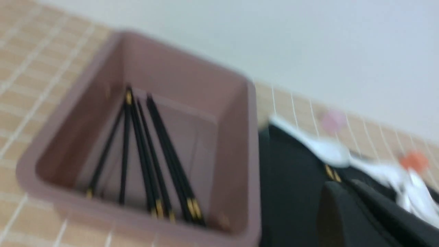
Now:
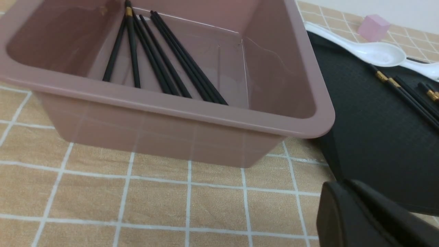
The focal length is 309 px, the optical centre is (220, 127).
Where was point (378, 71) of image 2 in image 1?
[326, 167]
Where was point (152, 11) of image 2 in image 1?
[148, 98]
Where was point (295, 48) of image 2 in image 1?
[247, 163]
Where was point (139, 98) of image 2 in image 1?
[120, 216]
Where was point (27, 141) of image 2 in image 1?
[33, 218]
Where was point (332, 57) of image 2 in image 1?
[290, 149]
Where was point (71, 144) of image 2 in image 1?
[65, 222]
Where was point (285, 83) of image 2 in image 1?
[236, 189]
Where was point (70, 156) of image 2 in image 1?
[63, 233]
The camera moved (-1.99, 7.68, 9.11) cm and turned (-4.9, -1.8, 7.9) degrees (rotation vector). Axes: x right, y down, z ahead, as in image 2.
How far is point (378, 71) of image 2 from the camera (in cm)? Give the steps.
Match in image 1: (326, 167)
Lens distortion: small
With the camera's turn undone = (326, 167) rotated by (4.9, 1.8, -7.9) degrees = (339, 125)
Shift in y = 125 − 71 = 54 px
Pixels from centre = 125 − 127 = -2 px
Depth = (focal length × move down − pixels from centre × move ahead) ÷ shift = (309 × 7.68 − (-2) × 9.11) ÷ 54 = (2373.12 − (-18.22)) ÷ 54 = 2391.34 ÷ 54 = 44.3 cm
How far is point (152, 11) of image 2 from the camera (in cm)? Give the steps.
Match in image 1: (148, 98)
Lens distortion: small
With the camera's turn undone = (148, 98) rotated by (4.9, 1.8, -7.9) degrees = (152, 81)
Shift in y = 81 − 11 = 70 px
Pixels from centre = 81 − 127 = -46 px
Depth = (focal length × move down − pixels from centre × move ahead) ÷ shift = (309 × 7.68 − (-46) × 9.11) ÷ 70 = (2373.12 − (-419.06)) ÷ 70 = 2792.18 ÷ 70 = 39.9 cm
